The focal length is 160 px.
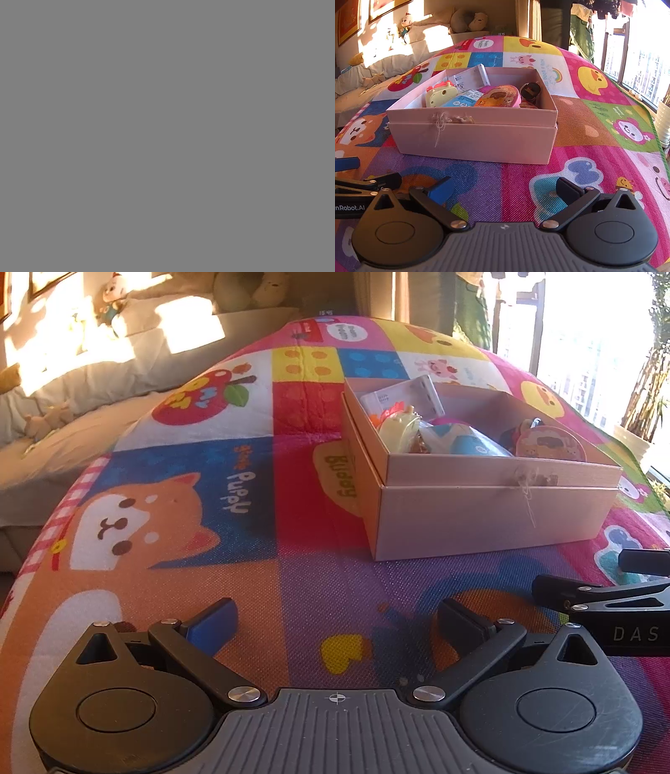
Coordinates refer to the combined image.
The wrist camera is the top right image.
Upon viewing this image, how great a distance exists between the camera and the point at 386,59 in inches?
38.27

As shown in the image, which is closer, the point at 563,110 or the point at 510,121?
the point at 510,121

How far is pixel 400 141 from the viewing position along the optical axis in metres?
0.17

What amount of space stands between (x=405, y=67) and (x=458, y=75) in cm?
117.5

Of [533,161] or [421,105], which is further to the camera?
[421,105]

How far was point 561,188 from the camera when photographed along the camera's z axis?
0.12m

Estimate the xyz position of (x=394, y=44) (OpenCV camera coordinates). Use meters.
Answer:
(-1.041, -0.917, 0.958)

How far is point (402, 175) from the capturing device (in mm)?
155

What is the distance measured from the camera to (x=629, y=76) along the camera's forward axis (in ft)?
5.77

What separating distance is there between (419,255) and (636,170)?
0.25m

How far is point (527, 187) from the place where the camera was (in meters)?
0.15

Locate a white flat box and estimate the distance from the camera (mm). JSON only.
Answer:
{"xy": [471, 78], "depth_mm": 283}

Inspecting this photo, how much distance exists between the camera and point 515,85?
28.5 centimetres

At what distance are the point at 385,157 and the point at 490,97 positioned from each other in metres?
0.17

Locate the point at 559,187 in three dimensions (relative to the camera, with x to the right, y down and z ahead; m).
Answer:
(0.048, 0.039, 0.125)

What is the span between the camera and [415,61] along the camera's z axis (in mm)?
1000

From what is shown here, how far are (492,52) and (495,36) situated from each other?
0.15m

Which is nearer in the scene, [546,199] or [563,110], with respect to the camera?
[546,199]

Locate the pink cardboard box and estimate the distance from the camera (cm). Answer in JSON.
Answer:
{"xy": [477, 136], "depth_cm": 15.4}
